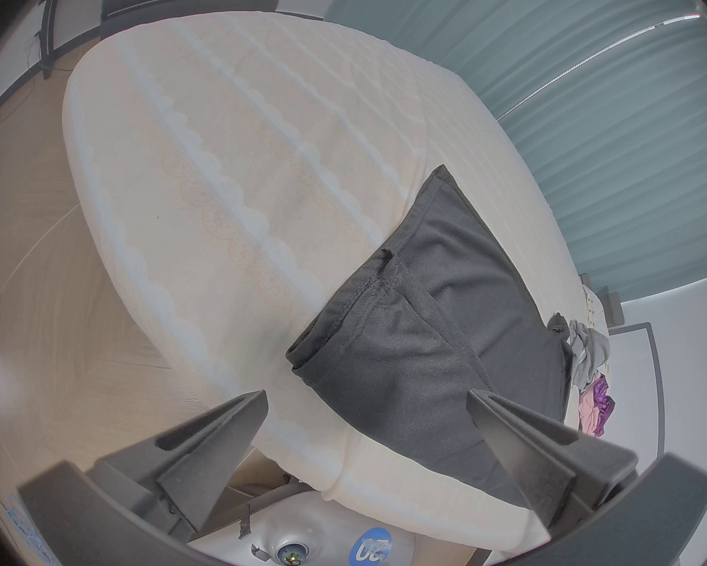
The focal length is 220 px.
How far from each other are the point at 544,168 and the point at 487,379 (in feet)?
5.222

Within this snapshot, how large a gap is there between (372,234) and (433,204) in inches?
4.06

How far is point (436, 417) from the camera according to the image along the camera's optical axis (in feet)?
0.501

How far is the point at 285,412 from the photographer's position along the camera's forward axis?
117 mm

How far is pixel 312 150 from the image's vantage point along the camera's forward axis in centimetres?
17.5

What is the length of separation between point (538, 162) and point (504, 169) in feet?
3.281

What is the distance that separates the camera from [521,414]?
55 mm

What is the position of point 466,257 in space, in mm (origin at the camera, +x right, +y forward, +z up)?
(135, 241, 31)

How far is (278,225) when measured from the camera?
0.145 m

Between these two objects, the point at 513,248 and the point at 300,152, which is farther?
the point at 513,248

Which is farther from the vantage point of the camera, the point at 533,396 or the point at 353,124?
the point at 533,396

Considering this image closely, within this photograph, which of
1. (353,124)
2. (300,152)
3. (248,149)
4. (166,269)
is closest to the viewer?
(166,269)

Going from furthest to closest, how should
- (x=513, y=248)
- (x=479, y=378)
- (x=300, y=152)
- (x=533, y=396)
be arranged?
(x=513, y=248) > (x=533, y=396) > (x=479, y=378) > (x=300, y=152)

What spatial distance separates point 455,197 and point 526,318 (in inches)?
9.19

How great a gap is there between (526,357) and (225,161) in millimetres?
435

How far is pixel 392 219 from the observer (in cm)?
20.2

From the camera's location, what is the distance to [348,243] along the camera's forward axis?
170mm

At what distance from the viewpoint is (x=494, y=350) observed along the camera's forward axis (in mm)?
226

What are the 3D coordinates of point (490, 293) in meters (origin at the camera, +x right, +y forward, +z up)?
(0.178, 0.252, -0.013)

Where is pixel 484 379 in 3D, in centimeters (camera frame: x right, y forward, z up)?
(13.7, 19.5, -10.2)

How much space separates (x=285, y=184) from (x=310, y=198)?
0.070ft

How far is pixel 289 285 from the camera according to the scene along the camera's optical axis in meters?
0.139

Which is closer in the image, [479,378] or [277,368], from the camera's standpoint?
[277,368]
